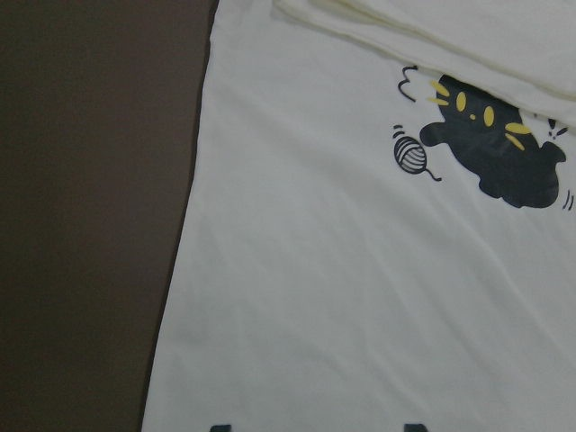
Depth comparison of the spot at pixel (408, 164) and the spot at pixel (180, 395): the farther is the spot at pixel (408, 164).
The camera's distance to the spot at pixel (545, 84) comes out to 398 mm.
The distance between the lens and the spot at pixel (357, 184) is 296 mm.
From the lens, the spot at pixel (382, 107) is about 320 mm away.
